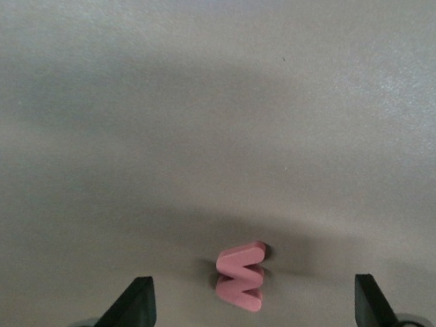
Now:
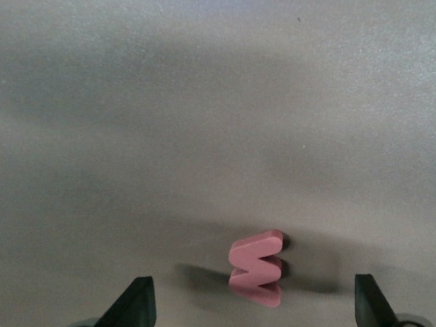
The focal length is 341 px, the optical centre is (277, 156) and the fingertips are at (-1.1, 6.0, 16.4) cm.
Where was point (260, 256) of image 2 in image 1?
[244, 265]
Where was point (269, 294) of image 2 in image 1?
[251, 299]
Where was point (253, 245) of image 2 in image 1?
[238, 255]
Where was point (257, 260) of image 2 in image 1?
[242, 268]
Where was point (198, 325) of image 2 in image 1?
[194, 320]
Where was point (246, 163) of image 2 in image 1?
[235, 181]
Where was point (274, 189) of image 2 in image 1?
[260, 204]
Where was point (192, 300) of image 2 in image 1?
[189, 296]
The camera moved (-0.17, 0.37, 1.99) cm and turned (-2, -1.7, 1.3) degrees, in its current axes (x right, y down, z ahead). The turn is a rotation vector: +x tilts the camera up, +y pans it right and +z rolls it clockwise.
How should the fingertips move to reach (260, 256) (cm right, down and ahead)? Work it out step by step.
Same point in image 1: (244, 265)
Lens distortion: small
Without the rotation = (244, 265) rotated by (2, 1.7, -1.3) degrees = (257, 252)
Parallax in y = 252 - 256 = -4 px, too small to triangulate
Depth ≈ 15.1 cm
Right of the camera = (x - centre x) * depth / focal length = (260 - 277) * 15.1 / 341 = -0.8 cm
Down from the camera = (y - centre y) * depth / focal length = (256 - 156) * 15.1 / 341 = 4.4 cm
Offset = (right, down, depth) - fingertips = (-0.8, 4.4, 15.1) - (-1.1, 6.0, 16.4) = (0.3, -1.6, -1.3) cm
Between the fingers? maybe
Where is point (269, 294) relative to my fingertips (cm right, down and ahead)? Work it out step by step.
Same point in image 1: (251, 299)
Lens distortion: small
Without the rotation = (251, 299) rotated by (2, 1.7, -1.3) degrees = (265, 285)
Parallax in y = 285 - 294 = -9 px, too small to triangulate
Depth ≈ 15.6 cm
Right of the camera = (x - centre x) * depth / focal length = (269 - 277) * 15.6 / 341 = -0.4 cm
Down from the camera = (y - centre y) * depth / focal length = (294 - 156) * 15.6 / 341 = 6.3 cm
Offset = (right, down, depth) - fingertips = (-0.4, 6.3, 15.6) - (-1.1, 6.0, 16.4) = (0.7, 0.3, -0.8) cm
Between the fingers? yes
